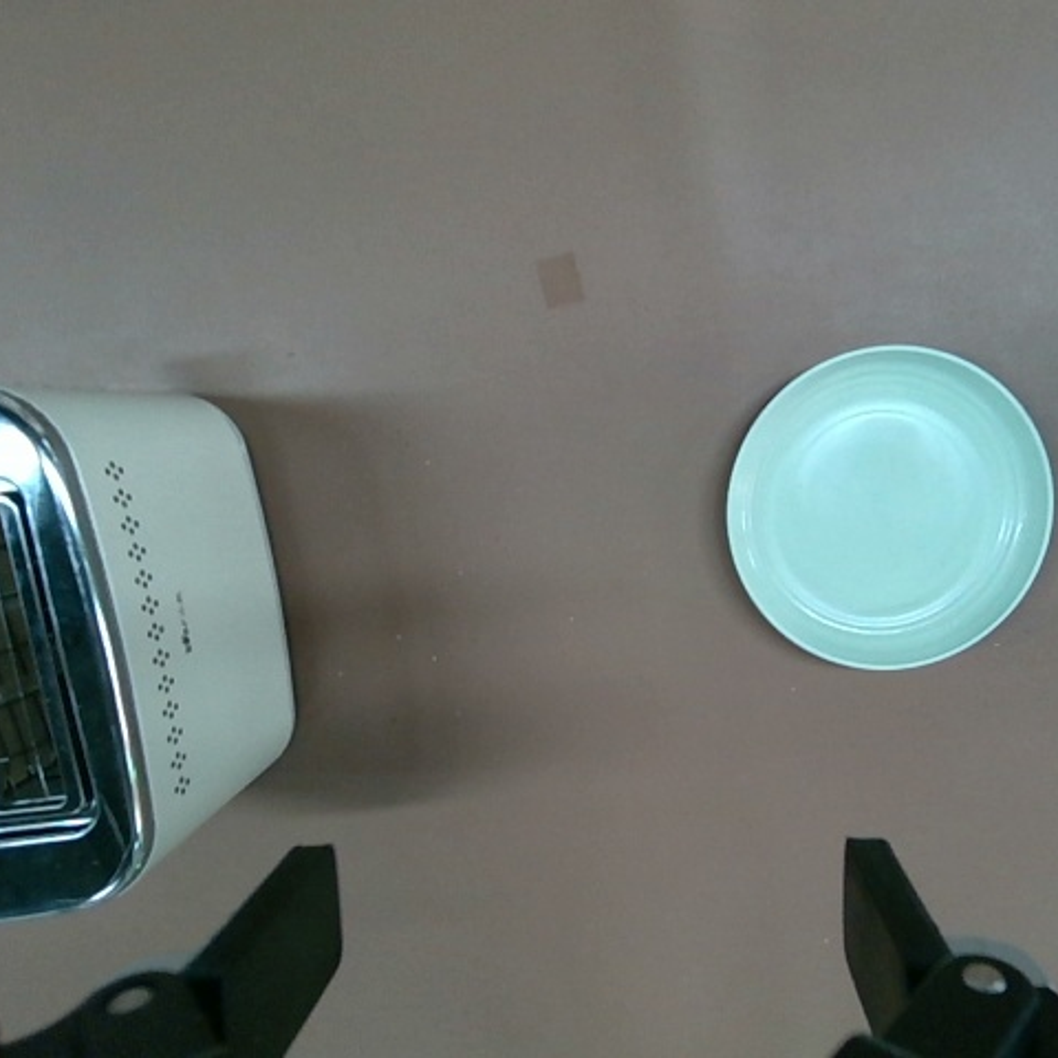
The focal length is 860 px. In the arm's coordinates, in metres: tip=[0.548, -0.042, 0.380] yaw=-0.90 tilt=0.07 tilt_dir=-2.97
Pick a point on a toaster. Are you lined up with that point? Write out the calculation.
Toaster: pixel (117, 671)
Going straight down, the gripper lands at: (655, 543)
Error right in the picture ≈ -0.240 m
Error up in the picture ≈ -0.026 m
Picture right, in the arm's axes = (cos(yaw), sin(yaw)) = (cos(-0.90), sin(-0.90)) = (0.622, -0.783)
Picture up, in the arm's axes = (-sin(yaw), cos(yaw)) = (0.783, 0.622)
Move = error right × picture right + error up × picture up = -0.240 × (0.622, -0.783) + (-0.026) × (0.783, 0.622) = (-0.170, 0.172) m
Goal = tip + move = (0.548, -0.042) + (-0.170, 0.172) = (0.378, 0.130) m
Distance to move = √((-0.170)² + 0.172²) = 0.242 m
Lined up (within 0.02 m)? 0.242 ≥ 0.02, so no
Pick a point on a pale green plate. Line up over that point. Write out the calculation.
Pale green plate: pixel (891, 497)
Going straight down, the gripper lands at: (655, 543)
Error right in the picture ≈ 0.148 m
Error up in the picture ≈ 0.028 m
Picture right, in the arm's axes = (cos(yaw), sin(yaw)) = (cos(-0.90), sin(-0.90)) = (0.622, -0.783)
Picture up, in the arm's axes = (-sin(yaw), cos(yaw)) = (0.783, 0.622)
Move = error right × picture right + error up × picture up = 0.148 × (0.622, -0.783) + 0.028 × (0.783, 0.622) = (0.114, -0.098) m
Goal = tip + move = (0.548, -0.042) + (0.114, -0.098) = (0.662, -0.140) m
Distance to move = √(0.114² + (-0.098)²) = 0.150 m
Lined up already (within 0.02 m)? 0.150 ≥ 0.02, so no
